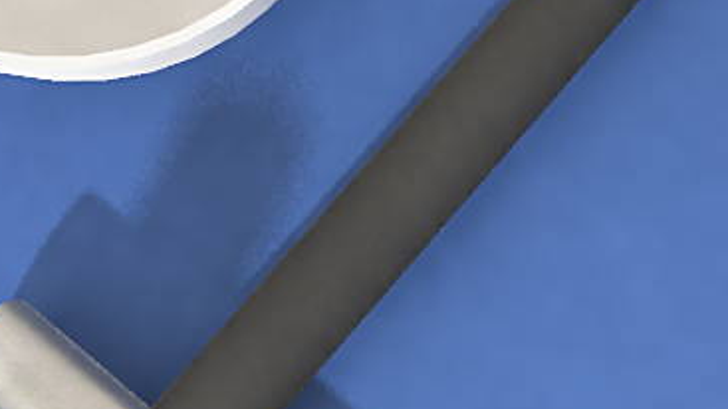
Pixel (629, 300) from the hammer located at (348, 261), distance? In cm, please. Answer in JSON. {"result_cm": 7.3}
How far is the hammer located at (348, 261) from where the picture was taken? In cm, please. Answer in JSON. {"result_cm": 44.0}
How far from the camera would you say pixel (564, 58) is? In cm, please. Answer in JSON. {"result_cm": 45.3}
